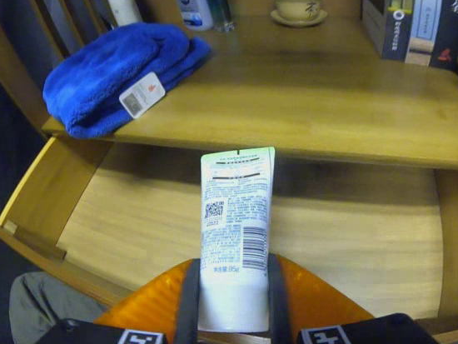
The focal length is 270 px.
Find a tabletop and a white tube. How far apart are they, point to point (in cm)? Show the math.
Tabletop: pixel (326, 103), depth ≈ 24.5 cm
White tube: pixel (236, 235), depth ≈ 13.4 cm
Offset in the image plane ≈ 13.5 cm
Depth offset = 24.5 − 13.4 = 11.1 cm
Total distance = √(offset in the image plane² + depth offset²) = √(13.5² + 11.1²) = 17.5 cm
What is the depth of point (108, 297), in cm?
15.7
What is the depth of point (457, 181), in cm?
22.9
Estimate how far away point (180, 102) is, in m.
0.288
